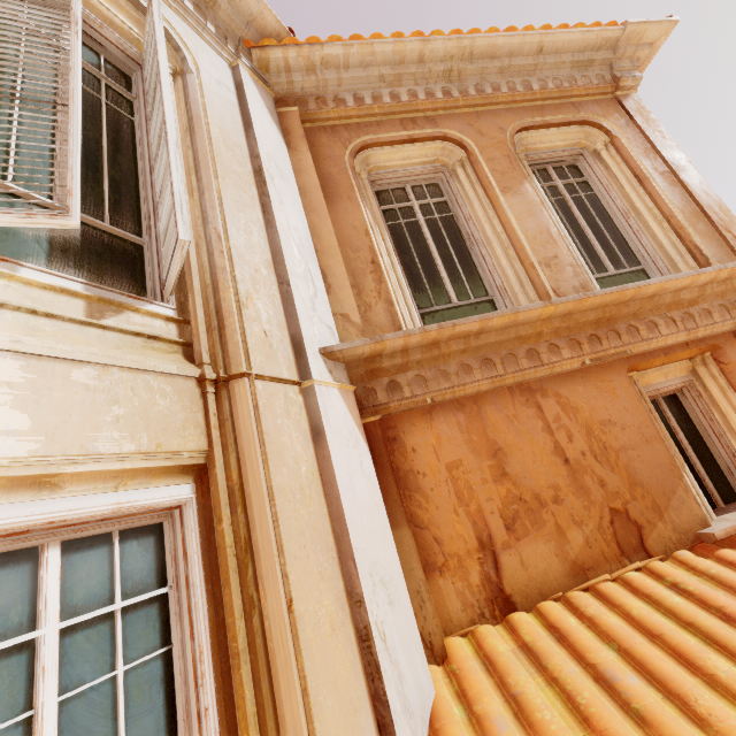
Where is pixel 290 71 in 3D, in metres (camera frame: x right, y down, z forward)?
(-0.95, -3.62, 4.50)

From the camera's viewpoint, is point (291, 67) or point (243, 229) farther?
point (291, 67)

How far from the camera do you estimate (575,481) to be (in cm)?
338

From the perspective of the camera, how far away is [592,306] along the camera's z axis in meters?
3.59

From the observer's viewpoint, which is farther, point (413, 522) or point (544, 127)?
point (544, 127)

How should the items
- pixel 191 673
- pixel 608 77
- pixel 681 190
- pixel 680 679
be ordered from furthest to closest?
pixel 608 77 > pixel 681 190 > pixel 680 679 > pixel 191 673

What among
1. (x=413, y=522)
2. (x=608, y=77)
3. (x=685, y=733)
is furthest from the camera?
(x=608, y=77)

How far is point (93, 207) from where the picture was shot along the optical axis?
248 centimetres

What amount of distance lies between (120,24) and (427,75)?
139 inches

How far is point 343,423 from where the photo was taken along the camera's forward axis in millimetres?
2830

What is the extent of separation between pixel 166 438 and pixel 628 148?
6579 millimetres

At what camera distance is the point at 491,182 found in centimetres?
459

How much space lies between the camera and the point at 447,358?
3.52 metres

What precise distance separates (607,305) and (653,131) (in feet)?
11.6

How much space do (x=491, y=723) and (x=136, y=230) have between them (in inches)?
156

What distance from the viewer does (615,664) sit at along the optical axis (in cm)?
235

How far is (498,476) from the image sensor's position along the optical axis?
3328mm

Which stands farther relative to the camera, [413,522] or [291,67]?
[291,67]

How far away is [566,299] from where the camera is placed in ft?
11.1

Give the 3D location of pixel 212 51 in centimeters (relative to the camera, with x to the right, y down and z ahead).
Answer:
(-164, -333, 387)

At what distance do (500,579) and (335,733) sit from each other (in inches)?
67.9

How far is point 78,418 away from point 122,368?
0.33 meters

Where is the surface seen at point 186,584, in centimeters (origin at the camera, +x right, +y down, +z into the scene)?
(-92, 110, 186)
